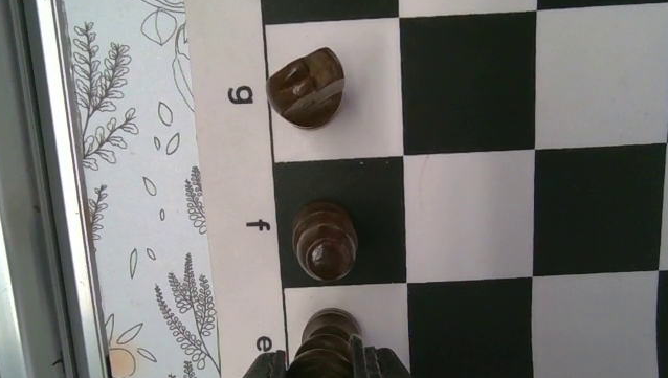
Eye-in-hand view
How far does pixel (x=163, y=351) sit from pixel (x=494, y=70) (centimetres)?
=> about 12.7 cm
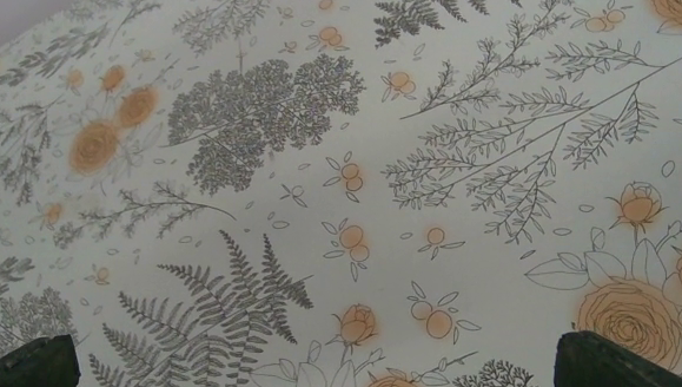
How far does pixel (x=7, y=102) sit from pixel (x=98, y=347) (centimetres)?
=> about 22.5 cm
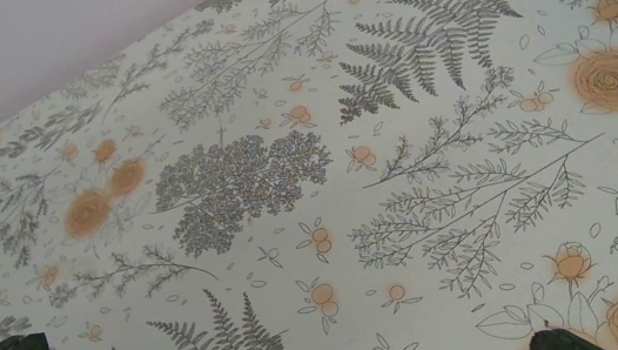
How far does pixel (x=541, y=262) sit from pixel (x=170, y=136) (centimetres)?
=> about 26.7 cm
